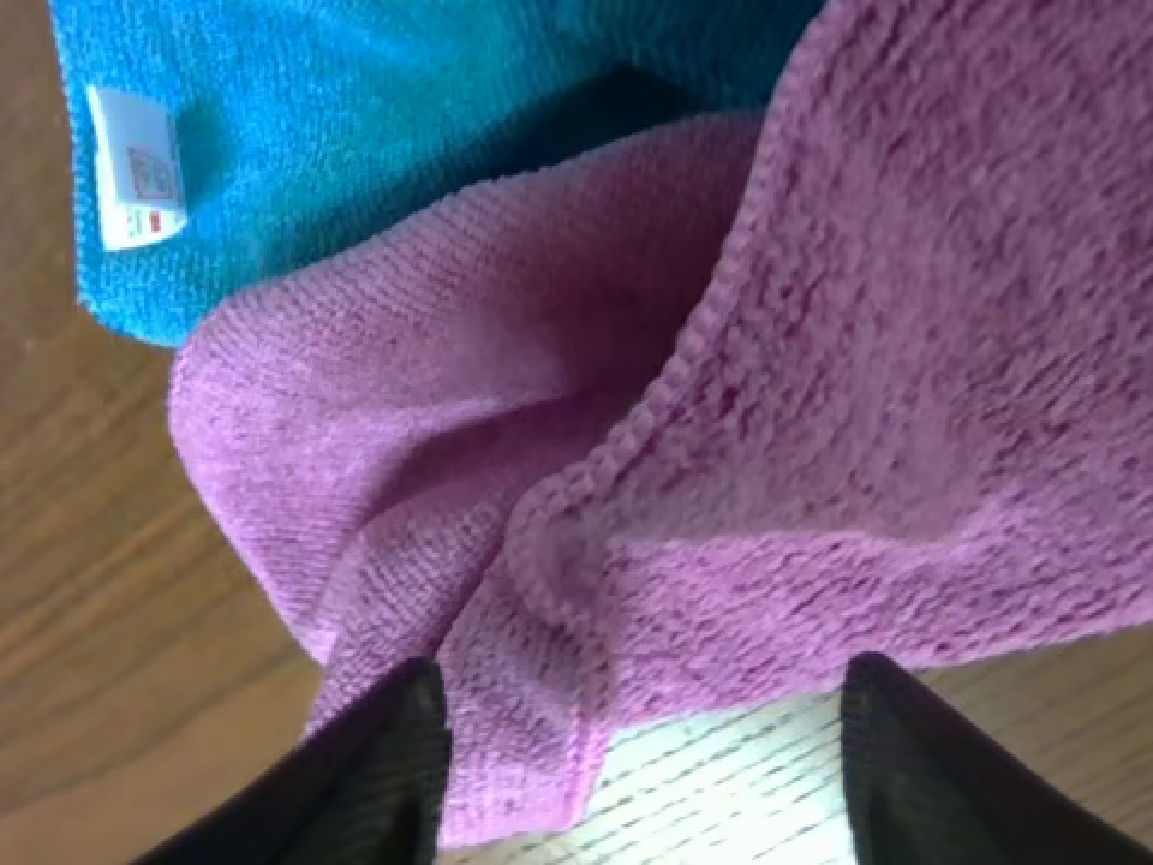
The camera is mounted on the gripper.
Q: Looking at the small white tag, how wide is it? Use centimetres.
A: approx. 1.3cm
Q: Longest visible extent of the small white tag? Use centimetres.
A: approx. 2.5cm
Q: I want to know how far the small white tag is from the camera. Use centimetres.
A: approx. 13.6cm
